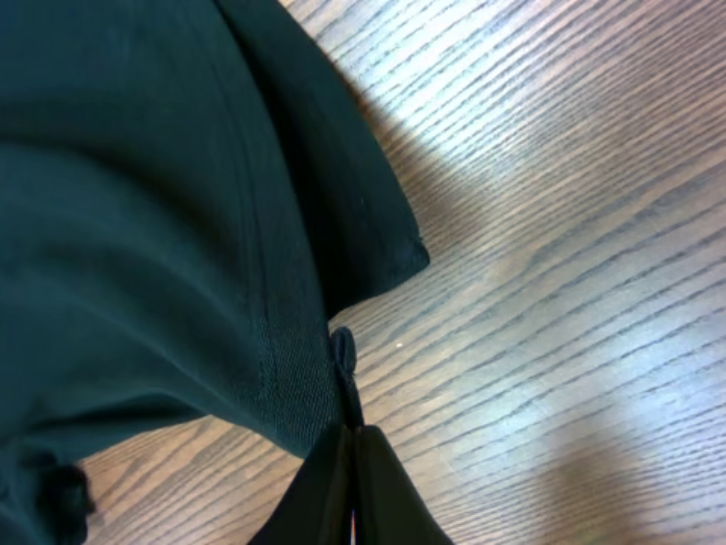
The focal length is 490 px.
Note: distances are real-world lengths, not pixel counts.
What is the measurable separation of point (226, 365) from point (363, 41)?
18.1cm

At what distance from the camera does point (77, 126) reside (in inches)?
9.71

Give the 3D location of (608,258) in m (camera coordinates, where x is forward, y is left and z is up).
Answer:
(0.216, -0.107, 0.006)

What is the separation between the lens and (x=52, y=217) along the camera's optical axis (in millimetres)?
264

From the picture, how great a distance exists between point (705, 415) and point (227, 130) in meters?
0.257

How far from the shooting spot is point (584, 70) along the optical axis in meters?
0.195

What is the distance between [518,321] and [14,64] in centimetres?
28.2

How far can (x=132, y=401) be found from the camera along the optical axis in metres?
0.308

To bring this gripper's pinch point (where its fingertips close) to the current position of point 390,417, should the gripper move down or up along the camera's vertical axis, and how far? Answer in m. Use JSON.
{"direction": "down", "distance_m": 0.046}

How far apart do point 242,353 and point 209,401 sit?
1.69 inches

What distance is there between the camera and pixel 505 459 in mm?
262

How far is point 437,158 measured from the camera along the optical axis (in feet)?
0.727

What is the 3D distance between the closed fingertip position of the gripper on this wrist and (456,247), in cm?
15.3

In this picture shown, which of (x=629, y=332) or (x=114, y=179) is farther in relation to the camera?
(x=114, y=179)

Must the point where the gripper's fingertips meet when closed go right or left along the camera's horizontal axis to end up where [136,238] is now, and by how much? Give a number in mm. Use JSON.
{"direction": "left", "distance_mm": 117}

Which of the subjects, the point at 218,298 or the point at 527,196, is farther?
the point at 218,298

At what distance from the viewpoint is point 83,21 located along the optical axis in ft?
0.750

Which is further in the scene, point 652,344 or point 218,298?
point 218,298

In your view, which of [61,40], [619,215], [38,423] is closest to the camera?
[619,215]

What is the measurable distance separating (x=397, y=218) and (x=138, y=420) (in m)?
0.215

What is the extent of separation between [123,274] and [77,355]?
0.075 m

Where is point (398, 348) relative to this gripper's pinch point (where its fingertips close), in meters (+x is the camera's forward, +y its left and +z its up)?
(0.164, -0.021, -0.006)

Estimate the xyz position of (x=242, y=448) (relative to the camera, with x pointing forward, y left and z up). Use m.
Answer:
(0.313, 0.077, -0.113)

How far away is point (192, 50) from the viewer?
0.222m

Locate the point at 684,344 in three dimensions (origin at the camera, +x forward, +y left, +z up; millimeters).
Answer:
(218, -142, -32)

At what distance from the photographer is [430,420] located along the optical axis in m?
0.267

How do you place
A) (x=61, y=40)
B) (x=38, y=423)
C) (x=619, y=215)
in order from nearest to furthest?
(x=619, y=215), (x=61, y=40), (x=38, y=423)
